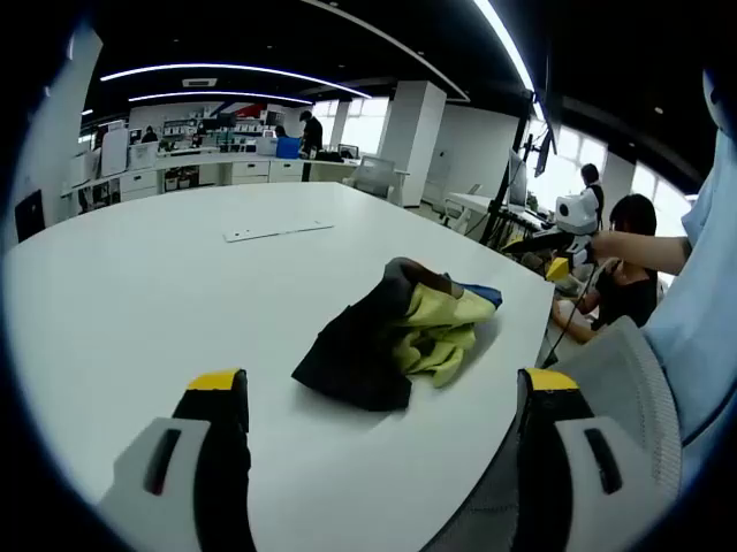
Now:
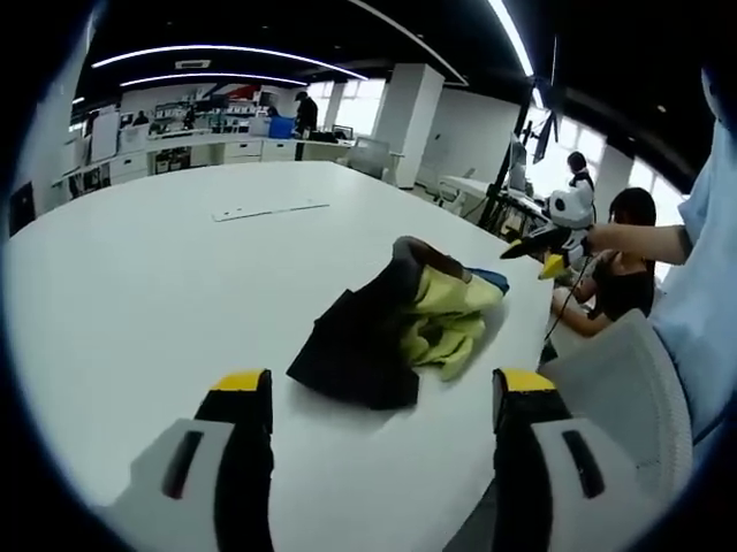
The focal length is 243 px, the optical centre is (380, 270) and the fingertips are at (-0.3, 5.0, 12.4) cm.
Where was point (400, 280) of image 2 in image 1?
[391, 296]
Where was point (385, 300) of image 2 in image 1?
[379, 315]
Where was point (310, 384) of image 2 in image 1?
[313, 387]
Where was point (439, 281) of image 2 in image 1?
[430, 297]
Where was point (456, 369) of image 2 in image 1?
[448, 377]
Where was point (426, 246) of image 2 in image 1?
[418, 266]
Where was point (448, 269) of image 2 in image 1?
[439, 286]
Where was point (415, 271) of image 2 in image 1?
[406, 289]
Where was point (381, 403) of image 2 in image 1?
[377, 406]
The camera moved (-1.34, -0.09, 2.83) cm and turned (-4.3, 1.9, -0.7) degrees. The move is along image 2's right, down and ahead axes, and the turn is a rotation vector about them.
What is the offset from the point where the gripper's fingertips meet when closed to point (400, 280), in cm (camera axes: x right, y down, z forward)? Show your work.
Match in image 1: (391, 296)
Lens distortion: small
Without the rotation = (391, 296) rotated by (4.3, -1.9, 0.7) degrees = (383, 278)
Parallax in x = 383 - 400 = -17 px
Pixels from centre = 383 - 380 = 3 px
Depth = (focal length * move right - pixels from centre * move ahead) / parallax = (243 * (-1.34) - 3 * 2.83) / (-17) = (-325.62 - 8.49) / (-17) = -334.11 / (-17) = 19.7 cm
Right of the camera = (x - centre x) * depth / focal length = (400 - 380) * 19.7 / 243 = 1.6 cm
Down from the camera = (y - centre y) * depth / focal length = (280 - 270) * 19.7 / 243 = 0.8 cm
Offset = (right, down, depth) - fingertips = (1.6, 0.8, 19.7) - (-0.3, 5.0, 12.4) = (1.9, -4.2, 7.3) cm
Is that point where the fingertips would close? no
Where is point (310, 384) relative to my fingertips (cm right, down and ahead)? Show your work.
Match in image 1: (313, 387)
Lens distortion: too large to triangulate
Depth ~ 17.3 cm
Right of the camera ~ -5.6 cm
Down from the camera ~ 9.2 cm
Offset = (right, down, depth) - fingertips = (-5.6, 9.2, 17.3) - (-0.3, 5.0, 12.4) = (-5.3, 4.2, 4.9) cm
Is that point where the fingertips would close? no
